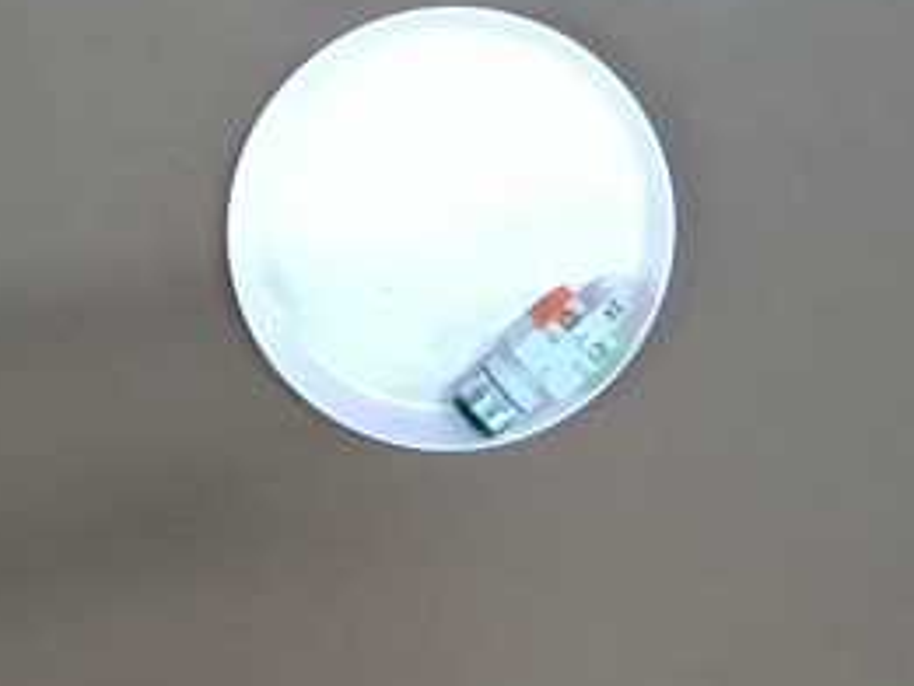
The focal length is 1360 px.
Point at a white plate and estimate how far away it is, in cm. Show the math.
Position in the image: (453, 166)
Opposite edges: (229, 229), (674, 229)
Apparent span = 674 − 229 = 445 px
Actual span ≈ 18.5 cm
Depth = focal length × actual span ÷ apparent span = 1360 × 18.5 ÷ 445 = 56.5 cm
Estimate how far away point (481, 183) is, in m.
0.571
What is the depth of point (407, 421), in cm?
58.3
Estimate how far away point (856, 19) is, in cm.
55.5
